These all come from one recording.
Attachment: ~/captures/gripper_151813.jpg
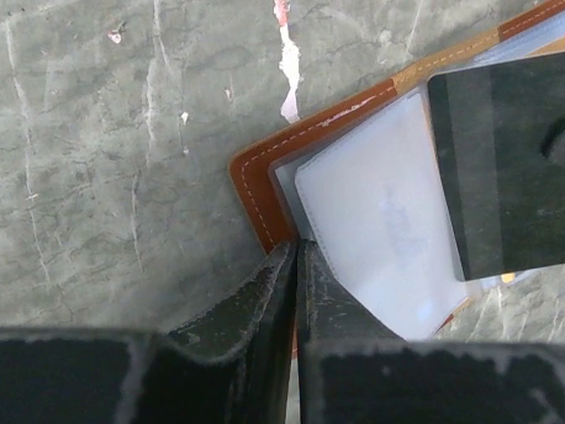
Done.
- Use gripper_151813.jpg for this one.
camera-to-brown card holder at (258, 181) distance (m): 0.142
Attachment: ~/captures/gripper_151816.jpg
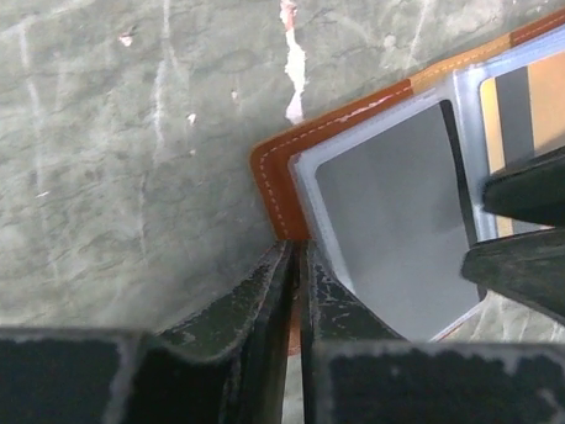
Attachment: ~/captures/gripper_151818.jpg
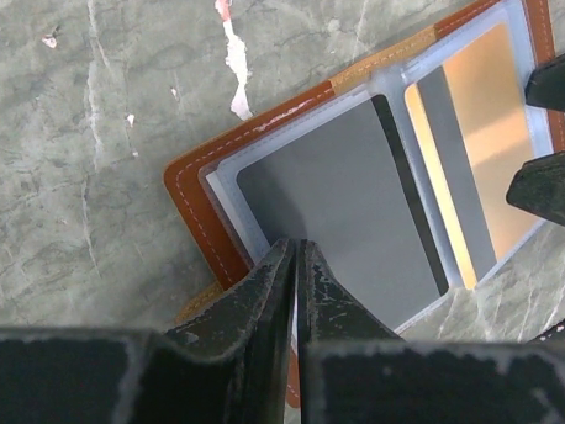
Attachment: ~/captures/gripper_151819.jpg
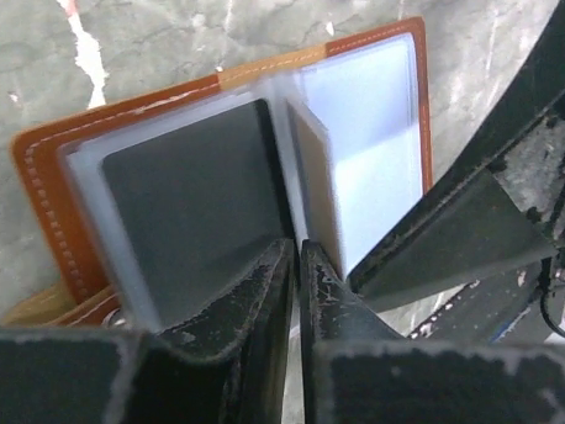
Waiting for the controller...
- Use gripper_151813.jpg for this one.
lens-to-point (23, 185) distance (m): 0.121
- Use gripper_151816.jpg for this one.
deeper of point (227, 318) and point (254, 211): point (254, 211)
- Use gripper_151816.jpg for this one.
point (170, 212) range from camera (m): 0.140
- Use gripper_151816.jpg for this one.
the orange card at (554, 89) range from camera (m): 0.169
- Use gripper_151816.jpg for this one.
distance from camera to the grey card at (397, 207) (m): 0.158
